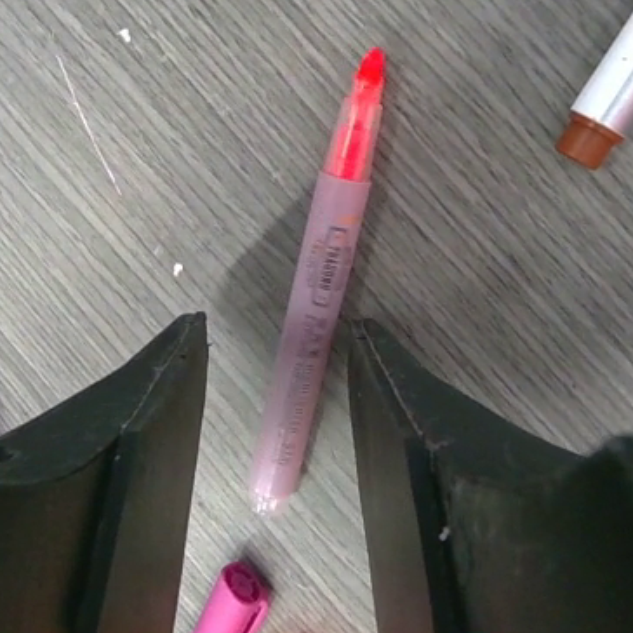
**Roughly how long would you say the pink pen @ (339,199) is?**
I make the pink pen @ (339,199) about 11.1 centimetres.

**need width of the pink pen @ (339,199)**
Close to 1.1 centimetres.

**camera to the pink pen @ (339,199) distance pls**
Estimated at 14.1 centimetres.

